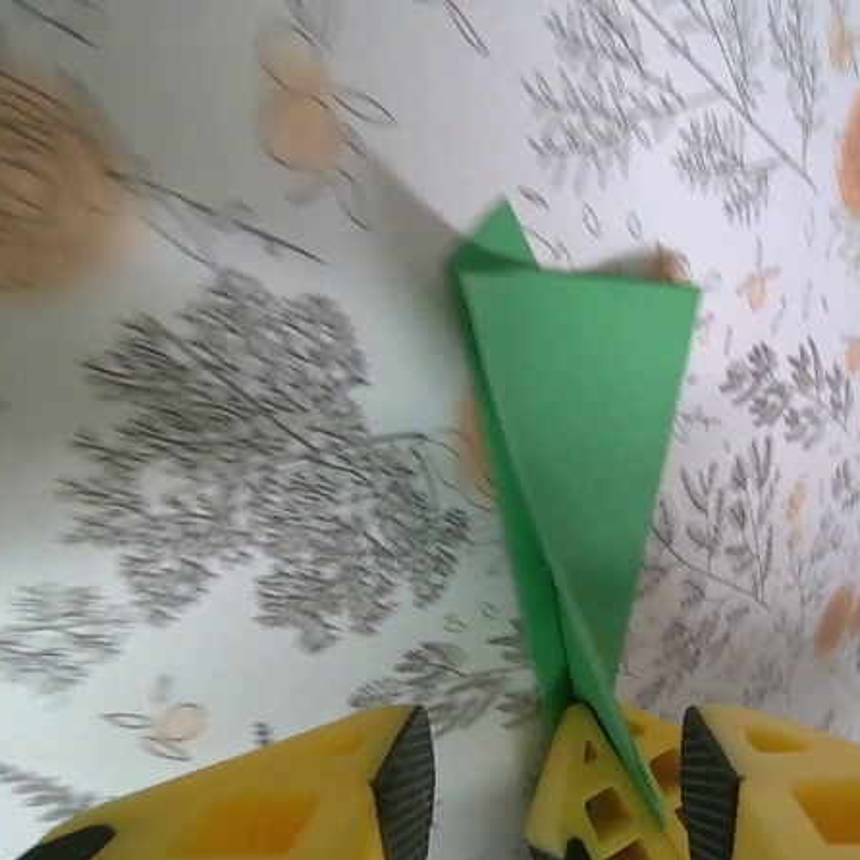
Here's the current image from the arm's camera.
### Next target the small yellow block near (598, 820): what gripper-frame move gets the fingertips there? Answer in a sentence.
Shift 12 millimeters right, 92 millimeters down and 62 millimeters forward.

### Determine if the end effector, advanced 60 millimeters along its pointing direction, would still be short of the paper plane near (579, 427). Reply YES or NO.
YES

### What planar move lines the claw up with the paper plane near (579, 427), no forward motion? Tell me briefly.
Roughly 7 millimeters right and 1 millimeter up.

